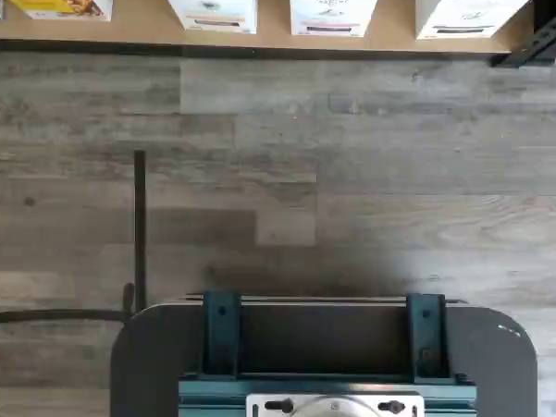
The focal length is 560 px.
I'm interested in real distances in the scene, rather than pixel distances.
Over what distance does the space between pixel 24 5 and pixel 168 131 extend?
0.961 ft

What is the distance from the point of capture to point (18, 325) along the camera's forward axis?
1.001m

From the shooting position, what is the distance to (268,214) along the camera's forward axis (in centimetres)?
99.3

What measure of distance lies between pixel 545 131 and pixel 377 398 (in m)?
0.641

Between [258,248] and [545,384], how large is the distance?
1.815 ft

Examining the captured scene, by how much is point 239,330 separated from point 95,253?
465 mm

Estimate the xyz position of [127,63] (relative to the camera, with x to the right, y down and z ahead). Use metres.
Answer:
(-0.270, -0.260, 1.013)

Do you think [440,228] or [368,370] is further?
[440,228]

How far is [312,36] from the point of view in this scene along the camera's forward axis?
36.49 inches

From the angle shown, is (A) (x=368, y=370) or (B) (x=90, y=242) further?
(B) (x=90, y=242)

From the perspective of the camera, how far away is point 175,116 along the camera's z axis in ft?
3.301

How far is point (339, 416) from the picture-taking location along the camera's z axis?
56.4 centimetres

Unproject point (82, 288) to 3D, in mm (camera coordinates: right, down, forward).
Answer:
(-348, 142, 1000)

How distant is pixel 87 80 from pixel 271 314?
602mm

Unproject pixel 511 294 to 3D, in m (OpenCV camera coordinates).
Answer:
(0.408, 0.150, 0.975)

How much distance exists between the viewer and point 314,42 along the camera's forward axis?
0.931m

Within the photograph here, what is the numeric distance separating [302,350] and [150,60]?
617 millimetres

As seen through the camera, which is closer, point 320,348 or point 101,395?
point 320,348

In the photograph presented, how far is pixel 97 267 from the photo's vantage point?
3.283 ft

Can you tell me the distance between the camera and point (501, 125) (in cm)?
98.8

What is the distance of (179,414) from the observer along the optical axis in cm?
60.5
